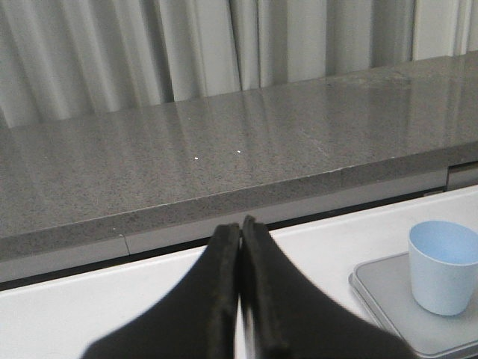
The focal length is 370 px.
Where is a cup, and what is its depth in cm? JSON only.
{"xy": [442, 247], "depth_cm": 42.0}
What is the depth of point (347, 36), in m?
1.233
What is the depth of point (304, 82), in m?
1.186
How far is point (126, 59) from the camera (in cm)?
110.9
